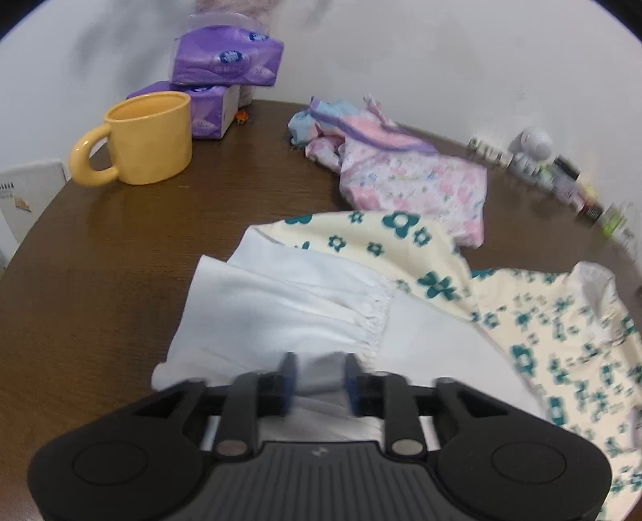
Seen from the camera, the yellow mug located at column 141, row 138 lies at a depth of 22 cm.
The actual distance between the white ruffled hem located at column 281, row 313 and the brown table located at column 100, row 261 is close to 16 cm.
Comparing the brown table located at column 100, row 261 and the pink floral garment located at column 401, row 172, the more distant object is the pink floral garment.
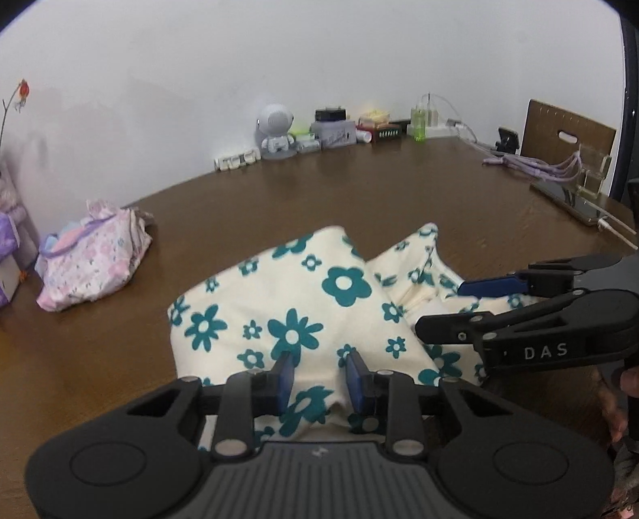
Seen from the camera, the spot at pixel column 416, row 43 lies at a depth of 76 cm.
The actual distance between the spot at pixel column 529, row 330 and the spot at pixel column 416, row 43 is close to 101 cm.
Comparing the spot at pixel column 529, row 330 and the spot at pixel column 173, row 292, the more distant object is the spot at pixel column 173, row 292.
